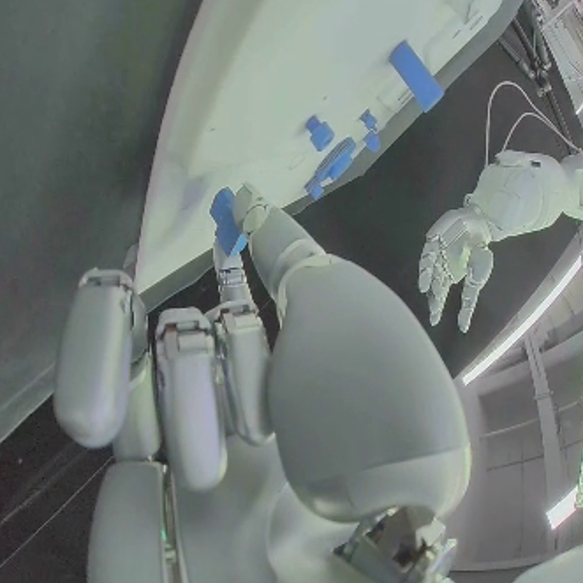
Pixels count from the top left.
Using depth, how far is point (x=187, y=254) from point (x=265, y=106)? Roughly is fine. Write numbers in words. five inches
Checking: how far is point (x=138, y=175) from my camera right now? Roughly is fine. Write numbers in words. three inches
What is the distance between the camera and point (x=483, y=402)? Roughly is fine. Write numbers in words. eighty-nine inches
